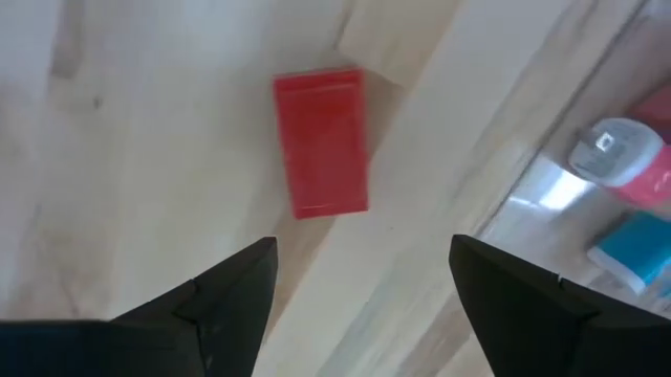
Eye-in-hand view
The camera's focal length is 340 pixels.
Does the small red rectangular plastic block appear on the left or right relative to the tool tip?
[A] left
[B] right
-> A
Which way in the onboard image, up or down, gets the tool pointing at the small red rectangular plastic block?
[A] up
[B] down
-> A
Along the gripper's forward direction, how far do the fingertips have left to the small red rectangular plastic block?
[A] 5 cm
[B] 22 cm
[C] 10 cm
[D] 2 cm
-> A
